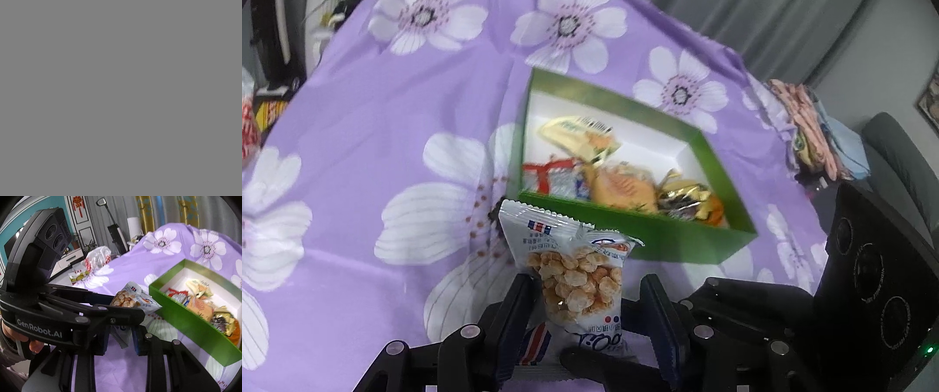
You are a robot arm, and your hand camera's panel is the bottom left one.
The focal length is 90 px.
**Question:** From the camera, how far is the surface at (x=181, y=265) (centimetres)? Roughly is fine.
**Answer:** 23 centimetres

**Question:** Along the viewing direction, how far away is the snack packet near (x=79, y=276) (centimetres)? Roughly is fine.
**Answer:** 73 centimetres

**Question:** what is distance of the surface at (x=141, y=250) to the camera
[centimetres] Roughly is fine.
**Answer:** 47 centimetres

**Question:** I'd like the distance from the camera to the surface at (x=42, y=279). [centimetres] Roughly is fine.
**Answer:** 8 centimetres

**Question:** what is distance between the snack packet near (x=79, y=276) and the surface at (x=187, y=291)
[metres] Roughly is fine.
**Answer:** 0.77 metres

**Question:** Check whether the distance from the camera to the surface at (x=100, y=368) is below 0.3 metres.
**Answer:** yes

